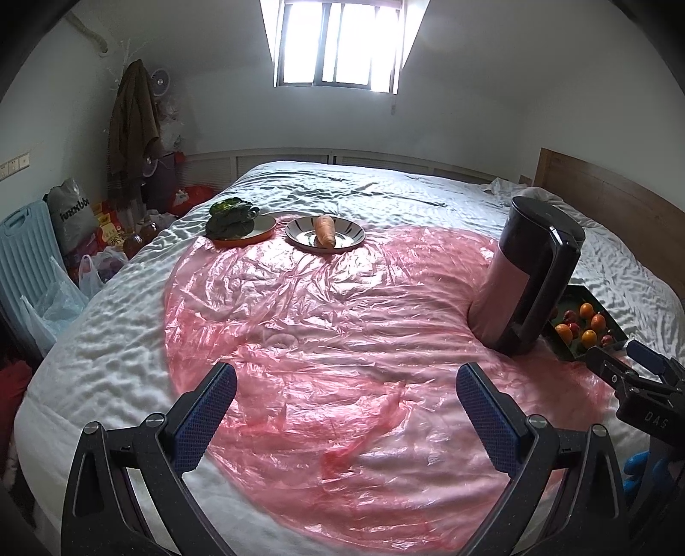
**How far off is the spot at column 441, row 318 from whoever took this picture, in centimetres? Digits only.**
40.7

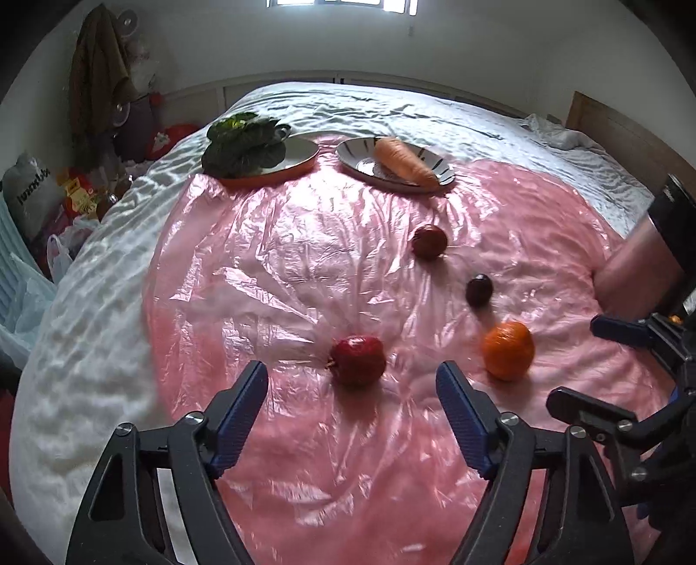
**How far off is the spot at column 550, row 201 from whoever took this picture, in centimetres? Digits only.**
38.2

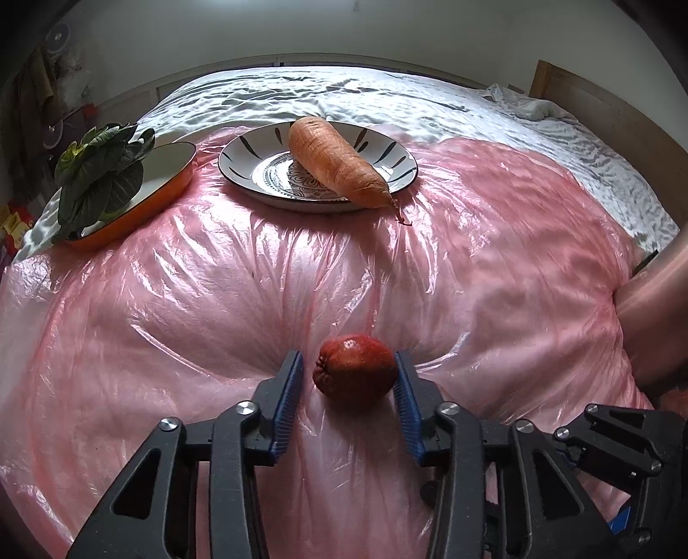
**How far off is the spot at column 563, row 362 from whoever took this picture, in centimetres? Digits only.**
11.7

